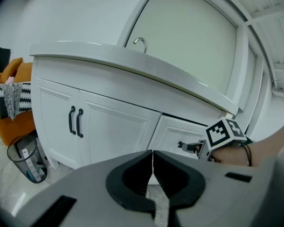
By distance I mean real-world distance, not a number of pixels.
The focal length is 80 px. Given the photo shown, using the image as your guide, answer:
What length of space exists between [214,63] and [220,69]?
155 millimetres

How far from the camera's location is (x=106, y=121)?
27.9cm

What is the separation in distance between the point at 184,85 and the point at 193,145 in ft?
0.63

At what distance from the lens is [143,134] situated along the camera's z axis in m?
0.30

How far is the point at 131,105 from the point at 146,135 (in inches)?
5.03

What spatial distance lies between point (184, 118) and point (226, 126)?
153 millimetres

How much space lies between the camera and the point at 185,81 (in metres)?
0.20

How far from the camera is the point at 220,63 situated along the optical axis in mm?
728

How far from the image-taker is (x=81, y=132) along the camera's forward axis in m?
0.29

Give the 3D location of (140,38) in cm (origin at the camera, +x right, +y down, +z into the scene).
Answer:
(-2.1, -50.7, 43.1)

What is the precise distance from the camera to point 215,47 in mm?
653

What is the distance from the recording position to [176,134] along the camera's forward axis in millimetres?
308

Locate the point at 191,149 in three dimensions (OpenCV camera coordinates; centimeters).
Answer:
(15.9, 12.0, 22.5)

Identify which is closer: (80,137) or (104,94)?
(104,94)

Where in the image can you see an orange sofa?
(11,128)

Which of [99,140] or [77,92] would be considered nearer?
[77,92]

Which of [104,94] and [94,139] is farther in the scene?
[94,139]

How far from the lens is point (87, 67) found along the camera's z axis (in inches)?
8.33
